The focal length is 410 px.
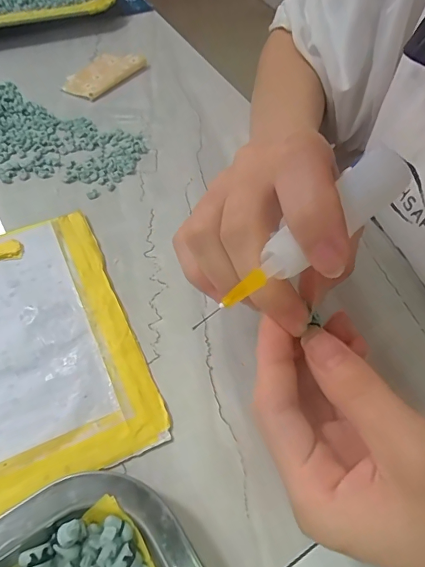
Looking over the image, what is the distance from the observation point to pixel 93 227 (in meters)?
0.263

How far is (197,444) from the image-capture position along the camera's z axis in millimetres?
203

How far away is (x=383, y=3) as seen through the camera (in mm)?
260

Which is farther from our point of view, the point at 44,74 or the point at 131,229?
the point at 44,74

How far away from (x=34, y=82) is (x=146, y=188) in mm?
160

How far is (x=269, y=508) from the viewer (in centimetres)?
19.1

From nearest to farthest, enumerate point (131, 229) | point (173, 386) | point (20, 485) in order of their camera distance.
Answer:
point (20, 485) < point (173, 386) < point (131, 229)

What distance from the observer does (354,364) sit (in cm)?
15.4

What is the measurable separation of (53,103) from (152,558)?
1.053 feet

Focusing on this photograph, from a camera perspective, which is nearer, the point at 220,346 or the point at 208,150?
the point at 220,346

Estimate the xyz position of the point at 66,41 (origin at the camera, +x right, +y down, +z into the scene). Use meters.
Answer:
(-0.140, -0.230, 0.379)

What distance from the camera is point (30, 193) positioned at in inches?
10.75

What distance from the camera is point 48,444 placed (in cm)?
19.0

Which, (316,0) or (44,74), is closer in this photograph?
(316,0)

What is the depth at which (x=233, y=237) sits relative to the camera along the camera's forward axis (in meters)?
0.149

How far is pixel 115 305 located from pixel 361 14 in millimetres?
242

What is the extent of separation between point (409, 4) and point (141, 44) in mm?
249

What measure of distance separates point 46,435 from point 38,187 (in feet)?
0.552

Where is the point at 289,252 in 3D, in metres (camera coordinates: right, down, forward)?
(0.026, -0.011, 0.142)

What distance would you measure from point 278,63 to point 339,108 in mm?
58

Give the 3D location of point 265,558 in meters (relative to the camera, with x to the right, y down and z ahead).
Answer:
(0.023, 0.120, 0.182)

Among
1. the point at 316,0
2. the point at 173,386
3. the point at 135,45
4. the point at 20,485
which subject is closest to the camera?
the point at 20,485

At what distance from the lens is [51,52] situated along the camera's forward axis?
14.63 inches
